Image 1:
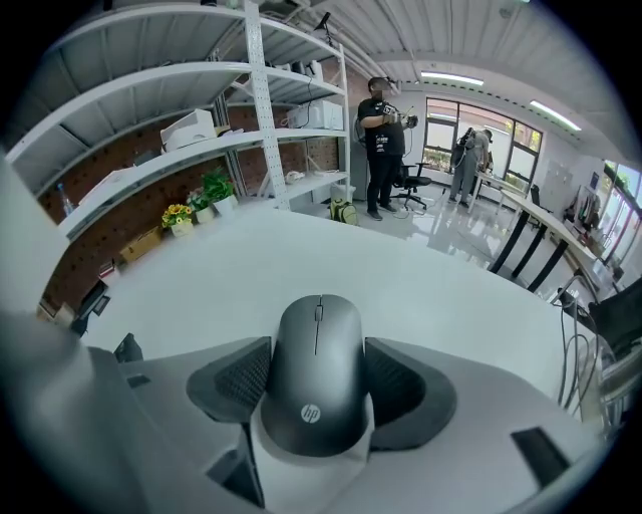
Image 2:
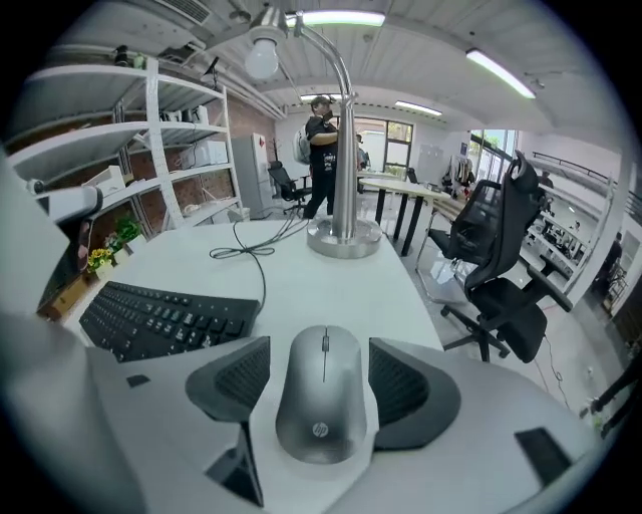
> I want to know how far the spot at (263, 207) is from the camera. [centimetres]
approximately 250.9cm
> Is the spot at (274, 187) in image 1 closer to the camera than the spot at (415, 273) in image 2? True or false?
true
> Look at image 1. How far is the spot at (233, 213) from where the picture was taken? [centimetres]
approximately 85.3cm
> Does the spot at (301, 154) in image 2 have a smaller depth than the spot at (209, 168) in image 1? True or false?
false
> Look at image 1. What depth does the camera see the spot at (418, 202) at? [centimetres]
approximately 200.2cm
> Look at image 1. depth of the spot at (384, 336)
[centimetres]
approximately 10.7cm
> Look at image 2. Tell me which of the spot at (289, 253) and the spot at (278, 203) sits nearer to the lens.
the spot at (289, 253)
